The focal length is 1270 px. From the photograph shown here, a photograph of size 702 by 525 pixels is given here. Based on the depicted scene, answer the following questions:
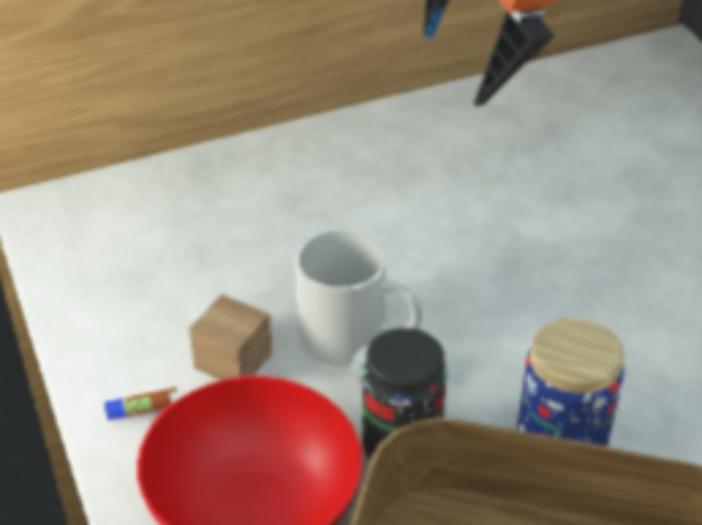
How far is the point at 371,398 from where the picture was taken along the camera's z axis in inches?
39.14

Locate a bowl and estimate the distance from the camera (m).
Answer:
[248, 469], 1.044 m

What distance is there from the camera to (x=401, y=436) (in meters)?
0.97

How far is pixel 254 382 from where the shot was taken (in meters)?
1.04

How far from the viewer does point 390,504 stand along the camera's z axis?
1019 millimetres

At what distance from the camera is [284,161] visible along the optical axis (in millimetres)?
1357

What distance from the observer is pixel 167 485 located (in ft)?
3.30

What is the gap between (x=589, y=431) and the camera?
3.170ft

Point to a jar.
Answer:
[401,384]

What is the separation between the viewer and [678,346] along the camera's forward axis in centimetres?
115.3
